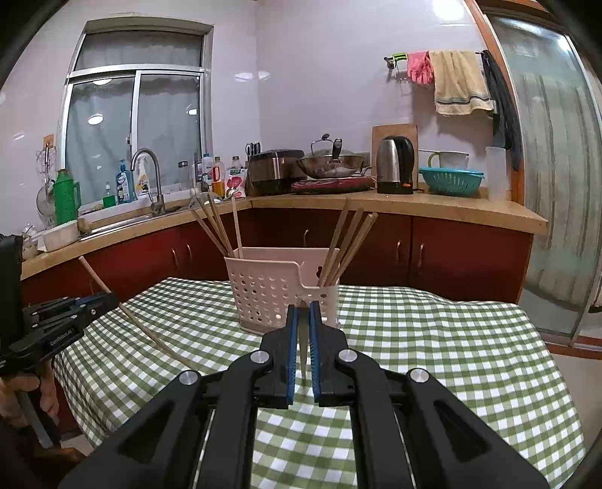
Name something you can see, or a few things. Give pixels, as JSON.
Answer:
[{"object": "pale chopstick", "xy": [303, 354]}]

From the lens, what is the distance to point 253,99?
59.93 inches

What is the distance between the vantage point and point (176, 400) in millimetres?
54

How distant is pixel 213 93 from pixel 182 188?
2.424 ft

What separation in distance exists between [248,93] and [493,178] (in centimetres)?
174.0

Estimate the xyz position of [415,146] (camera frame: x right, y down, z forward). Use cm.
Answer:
(55.8, -53.1, 95.2)

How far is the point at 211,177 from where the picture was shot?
127.8cm

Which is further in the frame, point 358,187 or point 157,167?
point 157,167

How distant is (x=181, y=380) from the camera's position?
0.207 ft

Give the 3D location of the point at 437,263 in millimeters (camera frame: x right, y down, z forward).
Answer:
(383, 25, 581)

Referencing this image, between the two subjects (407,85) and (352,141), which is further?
(352,141)

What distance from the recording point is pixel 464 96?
656mm

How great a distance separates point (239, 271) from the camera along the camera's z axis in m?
0.364

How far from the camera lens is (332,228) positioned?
0.793m

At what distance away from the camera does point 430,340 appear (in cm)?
32.3

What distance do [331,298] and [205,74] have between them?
1857mm

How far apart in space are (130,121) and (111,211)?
63.0cm

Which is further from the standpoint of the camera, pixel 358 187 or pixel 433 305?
pixel 358 187
